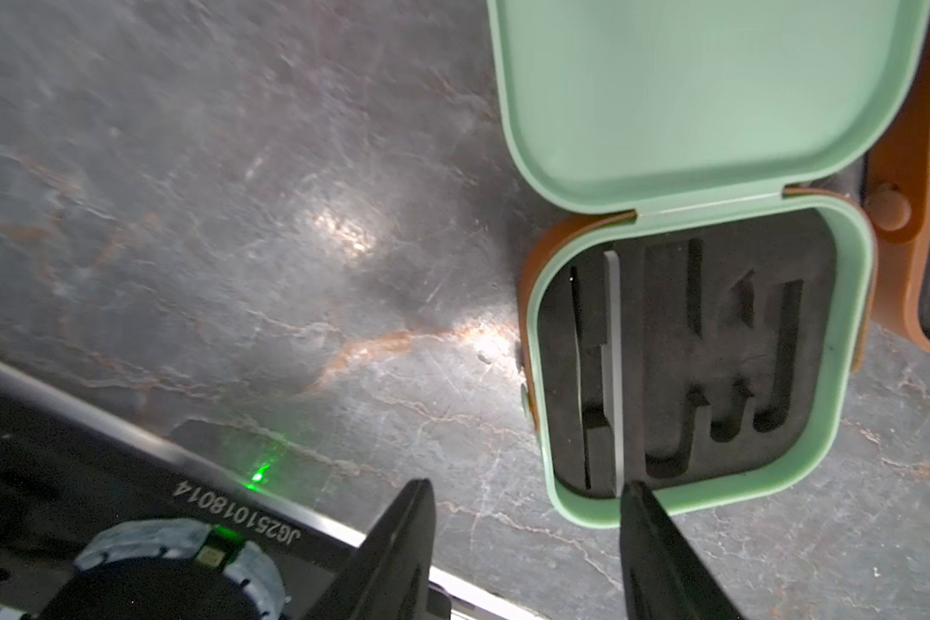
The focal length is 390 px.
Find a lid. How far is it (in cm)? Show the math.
Position in the image: (700, 64)
Edge pixels: (499, 75), (911, 75)
Size in the image = 911 - 499 = 412 px
True size ≈ 10.1 cm
Distance = focal length × true size / size in the image = 390 × 10.1 / 412 = 9.6 cm
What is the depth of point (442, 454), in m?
0.149
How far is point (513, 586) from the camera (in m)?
0.181
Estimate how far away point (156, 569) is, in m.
0.131
